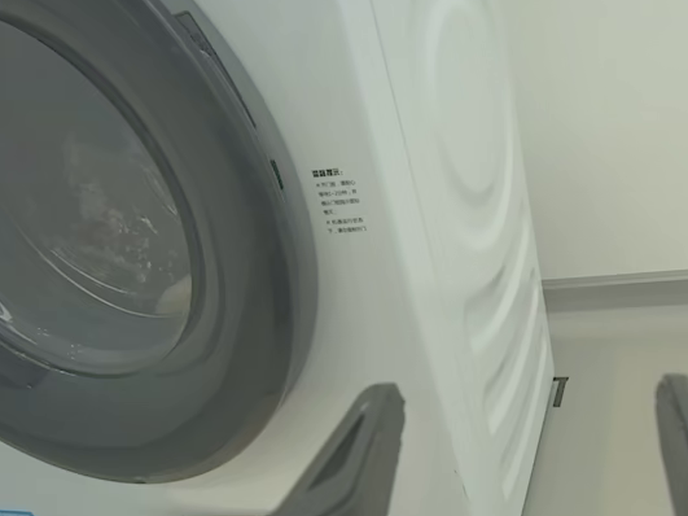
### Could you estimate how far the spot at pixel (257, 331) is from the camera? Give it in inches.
It's roughly 19.4 in from the lens.

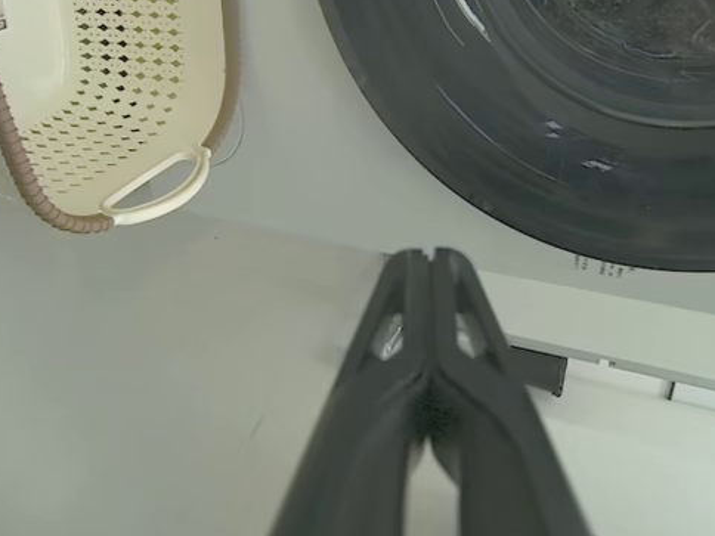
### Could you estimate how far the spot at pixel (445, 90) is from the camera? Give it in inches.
It's roughly 19.0 in from the lens.

